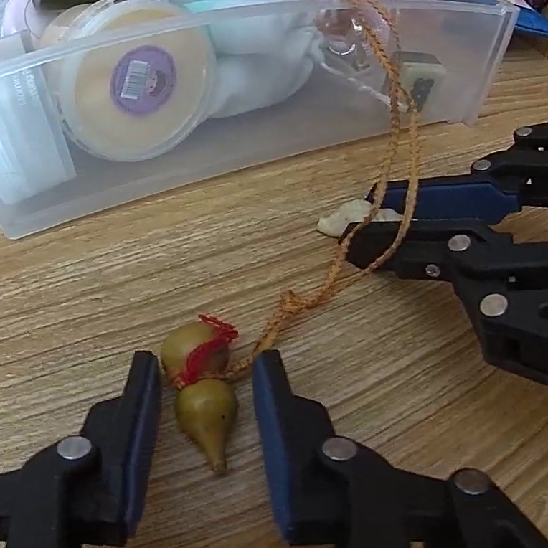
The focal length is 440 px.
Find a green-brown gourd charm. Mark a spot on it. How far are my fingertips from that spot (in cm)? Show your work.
Where the fingertips would meet: pixel (209, 370), depth ~ 13.1 cm
Green-brown gourd charm: pixel (195, 353), depth ~ 11.6 cm
Ahead = object depth - fingertip depth = 11.6 - 13.1 = -1.5 cm
Right of the fingertips ~ -0.4 cm
Down from the fingertips ~ -0.9 cm
Total distance = sqrt(ahead**2 + right**2 + down**2) = sqrt((-1.5)**2 + (-0.4)**2 + (-0.9)**2) = 1.8 cm
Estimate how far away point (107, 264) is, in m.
0.157
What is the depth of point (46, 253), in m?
0.160
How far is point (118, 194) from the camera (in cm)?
16.7
